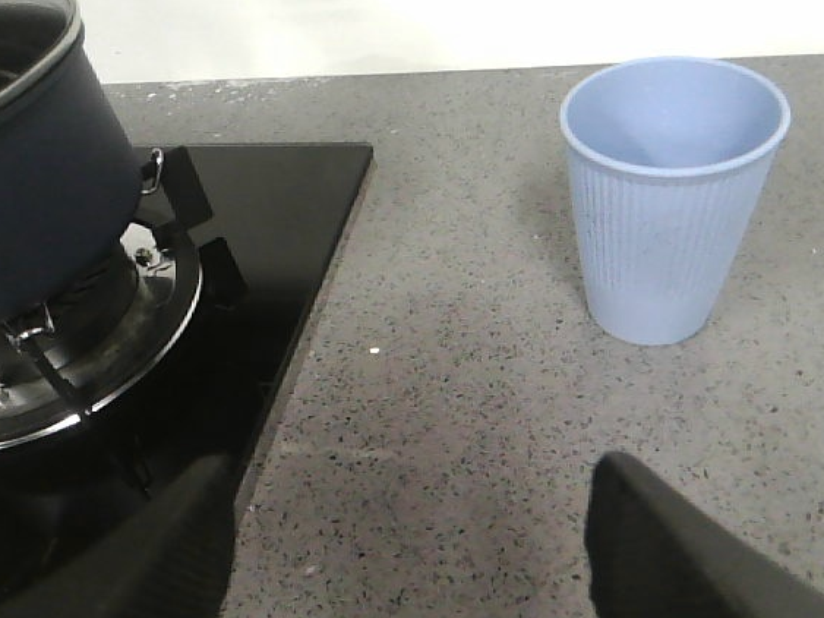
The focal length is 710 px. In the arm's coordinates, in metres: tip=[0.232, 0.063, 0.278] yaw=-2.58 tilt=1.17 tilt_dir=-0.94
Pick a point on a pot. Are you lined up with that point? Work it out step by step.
Pot: at (41, 166)
Where the gripper would land, going straight down: below the picture
Error right in the picture ≈ -0.150 m
Error up in the picture ≈ 0.186 m
Picture right, in the arm's axes = (cos(yaw), sin(yaw)) = (cos(-2.58), sin(-2.58)) = (-0.846, -0.533)
Picture up, in the arm's axes = (-sin(yaw), cos(yaw)) = (0.533, -0.846)
Move = error right × picture right + error up × picture up = -0.150 × (-0.846, -0.533) + 0.186 × (0.533, -0.846) = (0.226, -0.077) m
Goal = tip + move = (0.232, 0.063) + (0.226, -0.077) = (0.458, -0.014) m
Distance to move = √(0.226² + (-0.077)²) = 0.239 m
Lined up (within 0.02 m)? 0.239 ≥ 0.02, so no
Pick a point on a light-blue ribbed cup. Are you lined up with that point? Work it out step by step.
Light-blue ribbed cup: at (672, 136)
Where the gripper would land, going straight down: below the picture
Error right in the picture ≈ 0.097 m
Error up in the picture ≈ 0.195 m
Picture right, in the arm's axes = (cos(yaw), sin(yaw)) = (cos(-2.58), sin(-2.58)) = (-0.846, -0.533)
Picture up, in the arm's axes = (-sin(yaw), cos(yaw)) = (0.533, -0.846)
Move = error right × picture right + error up × picture up = 0.097 × (-0.846, -0.533) + 0.195 × (0.533, -0.846) = (0.022, -0.217) m
Goal = tip + move = (0.232, 0.063) + (0.022, -0.217) = (0.254, -0.154) m
Distance to move = √(0.022² + (-0.217)²) = 0.218 m
Lined up (within 0.02 m)? 0.218 ≥ 0.02, so no
